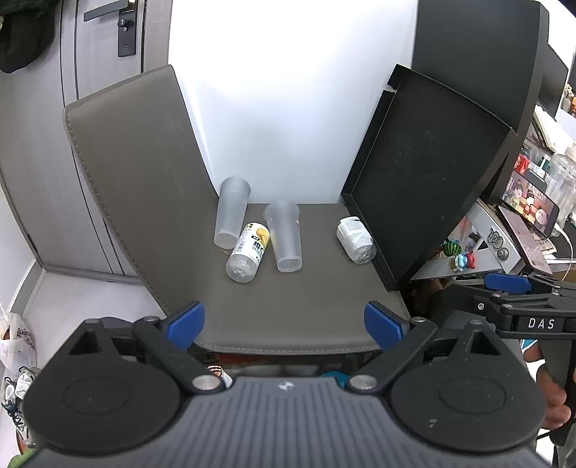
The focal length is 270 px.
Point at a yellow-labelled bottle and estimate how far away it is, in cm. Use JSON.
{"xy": [248, 252], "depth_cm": 53.0}
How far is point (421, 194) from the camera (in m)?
0.499
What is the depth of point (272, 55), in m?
0.501
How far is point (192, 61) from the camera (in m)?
0.487
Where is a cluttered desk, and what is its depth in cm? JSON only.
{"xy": [504, 244], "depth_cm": 31.1}
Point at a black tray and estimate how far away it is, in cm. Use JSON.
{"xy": [428, 172], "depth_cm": 47.6}
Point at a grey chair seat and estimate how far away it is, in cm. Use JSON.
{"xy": [288, 316], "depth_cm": 49.1}
